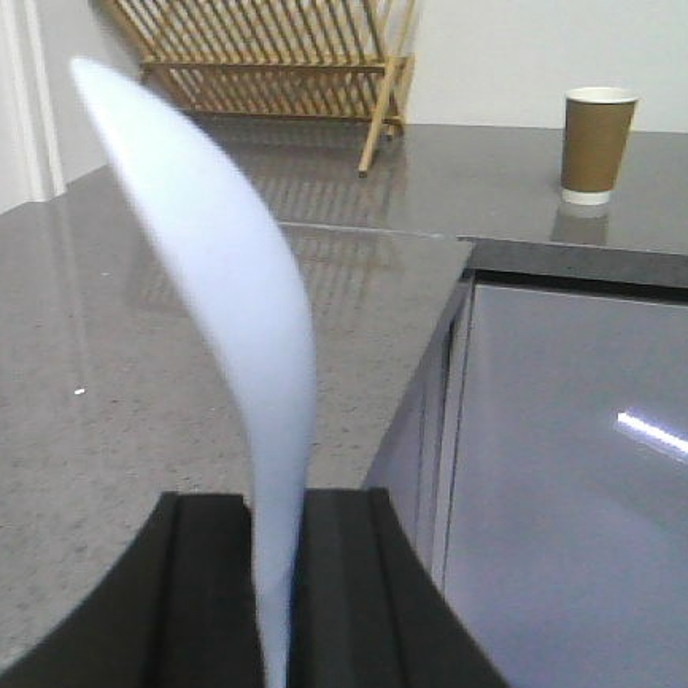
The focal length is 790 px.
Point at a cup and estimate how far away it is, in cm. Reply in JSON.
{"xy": [599, 112], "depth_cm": 94.6}
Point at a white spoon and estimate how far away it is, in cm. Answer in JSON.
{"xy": [224, 255], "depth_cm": 9.9}
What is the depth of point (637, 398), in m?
0.951
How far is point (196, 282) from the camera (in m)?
0.098
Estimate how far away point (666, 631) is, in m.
1.094
